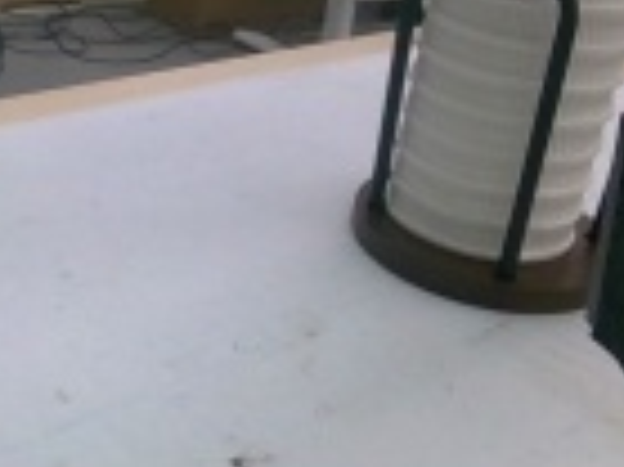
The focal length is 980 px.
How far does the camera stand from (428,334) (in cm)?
36.4

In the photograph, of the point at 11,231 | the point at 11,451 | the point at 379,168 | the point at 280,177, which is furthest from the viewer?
the point at 280,177

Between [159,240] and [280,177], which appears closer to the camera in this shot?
[159,240]

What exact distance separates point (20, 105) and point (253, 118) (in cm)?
12.5

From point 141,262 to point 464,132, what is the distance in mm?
131

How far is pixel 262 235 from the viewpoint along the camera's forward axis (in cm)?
40.9

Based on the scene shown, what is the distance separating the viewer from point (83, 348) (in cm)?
31.8

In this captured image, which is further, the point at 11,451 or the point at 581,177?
the point at 581,177

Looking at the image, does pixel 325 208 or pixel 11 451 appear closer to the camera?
pixel 11 451

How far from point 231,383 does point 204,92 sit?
0.875ft

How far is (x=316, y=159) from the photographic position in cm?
49.1

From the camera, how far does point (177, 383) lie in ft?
1.02

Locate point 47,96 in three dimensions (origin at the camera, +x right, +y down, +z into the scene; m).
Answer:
(-0.143, -0.074, 0.509)

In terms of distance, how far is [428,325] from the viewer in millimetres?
370

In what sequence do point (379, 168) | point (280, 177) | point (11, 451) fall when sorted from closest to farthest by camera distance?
point (11, 451) < point (379, 168) < point (280, 177)

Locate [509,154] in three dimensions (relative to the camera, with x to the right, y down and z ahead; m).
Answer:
(0.071, -0.030, 0.376)

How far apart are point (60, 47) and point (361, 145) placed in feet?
6.99

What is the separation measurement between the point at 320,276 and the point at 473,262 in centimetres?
5.8

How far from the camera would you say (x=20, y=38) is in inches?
98.73

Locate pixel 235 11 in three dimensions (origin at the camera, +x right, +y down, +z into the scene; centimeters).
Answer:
(-22.1, -63.3, 274.3)

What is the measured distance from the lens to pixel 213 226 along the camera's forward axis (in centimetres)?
40.9

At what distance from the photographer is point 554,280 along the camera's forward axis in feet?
1.29

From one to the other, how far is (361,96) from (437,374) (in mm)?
273
